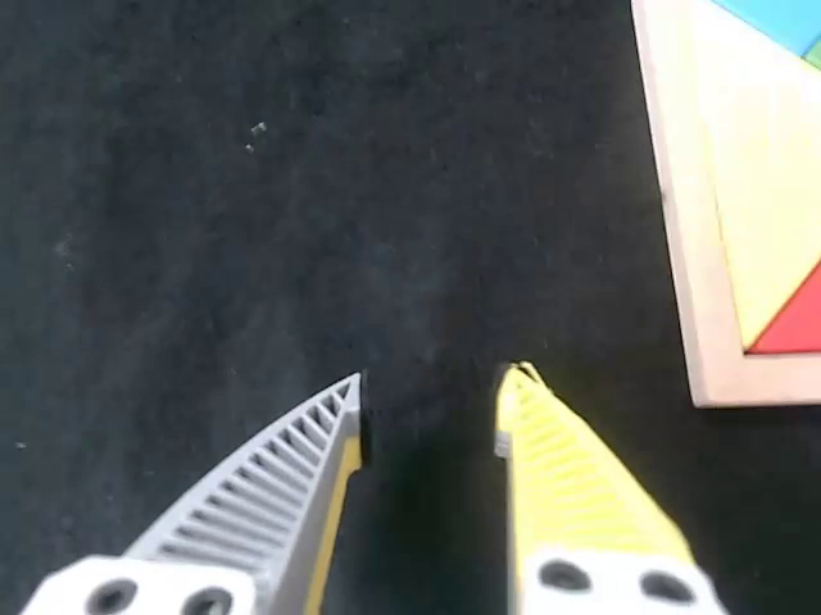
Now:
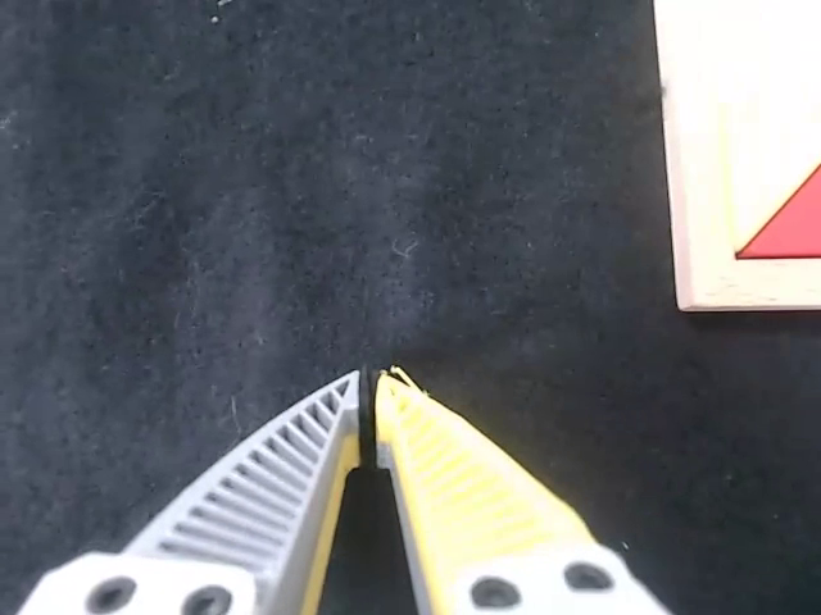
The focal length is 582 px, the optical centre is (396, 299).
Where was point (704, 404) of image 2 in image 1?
[725, 498]
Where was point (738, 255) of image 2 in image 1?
[747, 352]
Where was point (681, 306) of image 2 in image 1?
[696, 404]
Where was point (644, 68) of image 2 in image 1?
[644, 176]
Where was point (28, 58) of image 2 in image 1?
[82, 186]
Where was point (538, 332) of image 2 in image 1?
hidden
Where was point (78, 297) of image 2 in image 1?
[125, 405]
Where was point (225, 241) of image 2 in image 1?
[259, 348]
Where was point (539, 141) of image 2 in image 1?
[548, 246]
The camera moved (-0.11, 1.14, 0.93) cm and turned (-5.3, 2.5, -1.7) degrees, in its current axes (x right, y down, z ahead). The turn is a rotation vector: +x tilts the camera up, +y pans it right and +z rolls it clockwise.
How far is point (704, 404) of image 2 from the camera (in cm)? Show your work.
Same point in image 1: (725, 498)
Lens distortion: small
With the camera's turn undone = (725, 498) rotated by (5.3, -2.5, 1.7) degrees = (679, 445)
Disparity in y = 445 − 404 = 41 px
Pixels from centre = 445 − 299 = 146 px
Depth = (focal length × move down − pixels from centre × move ahead) ÷ disparity = (582 × 1.14 − 146 × 0.93) ÷ 41 = (663.48 − 135.78) ÷ 41 = 527.7 ÷ 41 = 12.9 cm
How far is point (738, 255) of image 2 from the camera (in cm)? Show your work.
Same point in image 1: (747, 352)
Lens distortion: small
With the camera's turn undone = (747, 352) rotated by (5.3, -2.5, 1.7) degrees = (711, 307)
Disparity in y = 307 − 255 = 52 px
Pixels from centre = 307 − 299 = 8 px
Depth = (focal length × move down − pixels from centre × move ahead) ÷ disparity = (582 × 1.14 − 8 × 0.93) ÷ 52 = (663.48 − 7.44) ÷ 52 = 656.04 ÷ 52 = 12.6 cm
